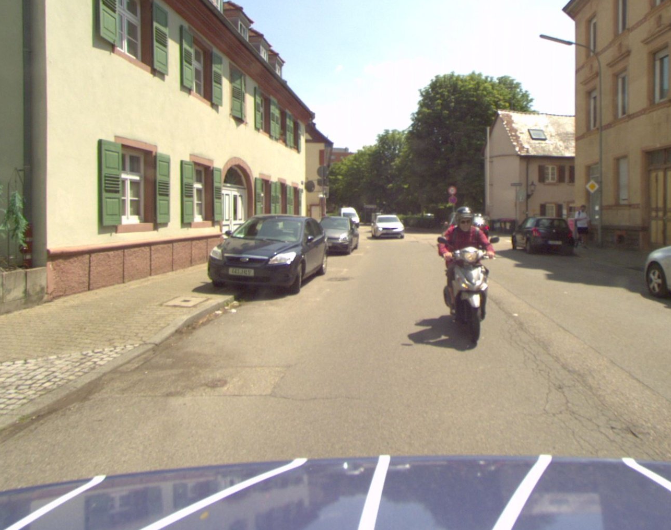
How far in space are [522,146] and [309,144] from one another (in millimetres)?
15226

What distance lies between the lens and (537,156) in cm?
3158

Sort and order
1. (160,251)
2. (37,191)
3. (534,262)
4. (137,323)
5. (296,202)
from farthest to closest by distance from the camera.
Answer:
1. (296,202)
2. (534,262)
3. (160,251)
4. (37,191)
5. (137,323)

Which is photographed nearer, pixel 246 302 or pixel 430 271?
pixel 246 302

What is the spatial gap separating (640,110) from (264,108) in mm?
14276

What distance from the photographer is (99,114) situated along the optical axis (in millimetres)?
9015

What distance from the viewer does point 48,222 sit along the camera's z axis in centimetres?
797

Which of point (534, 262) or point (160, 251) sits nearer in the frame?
point (160, 251)

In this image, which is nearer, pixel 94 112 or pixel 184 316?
pixel 184 316

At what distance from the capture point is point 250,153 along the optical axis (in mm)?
17163

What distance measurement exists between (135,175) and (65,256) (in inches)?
119

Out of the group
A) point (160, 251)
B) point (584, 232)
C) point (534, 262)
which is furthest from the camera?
point (584, 232)

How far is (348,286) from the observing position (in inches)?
426

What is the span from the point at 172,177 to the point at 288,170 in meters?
11.2

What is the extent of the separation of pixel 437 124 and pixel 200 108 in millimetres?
30782

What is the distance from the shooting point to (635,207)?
1625 cm

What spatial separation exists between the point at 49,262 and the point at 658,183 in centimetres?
1719

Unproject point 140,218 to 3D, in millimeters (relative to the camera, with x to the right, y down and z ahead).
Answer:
(-4193, -1075, 10925)

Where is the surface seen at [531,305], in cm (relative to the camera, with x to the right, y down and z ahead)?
(344, 69, 804)

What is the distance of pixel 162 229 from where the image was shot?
11423mm

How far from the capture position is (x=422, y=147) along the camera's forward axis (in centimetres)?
4118

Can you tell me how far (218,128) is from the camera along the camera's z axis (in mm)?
14348

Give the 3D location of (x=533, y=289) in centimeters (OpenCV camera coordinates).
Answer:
(421, 49, 970)
